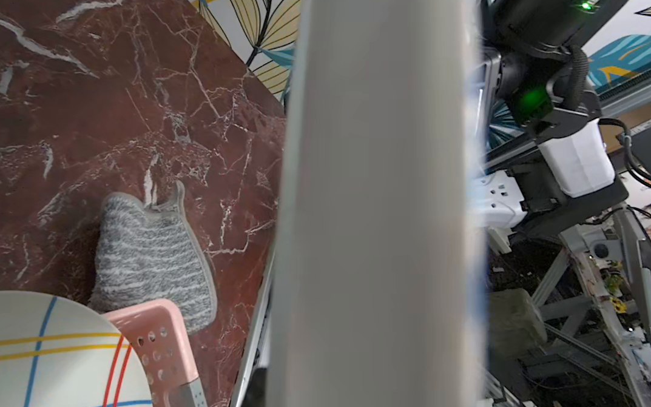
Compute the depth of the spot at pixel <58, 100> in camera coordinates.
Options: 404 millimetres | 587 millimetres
404 millimetres
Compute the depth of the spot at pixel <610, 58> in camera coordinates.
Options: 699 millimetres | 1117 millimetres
699 millimetres
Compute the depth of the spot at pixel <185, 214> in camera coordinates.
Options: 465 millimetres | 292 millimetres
465 millimetres
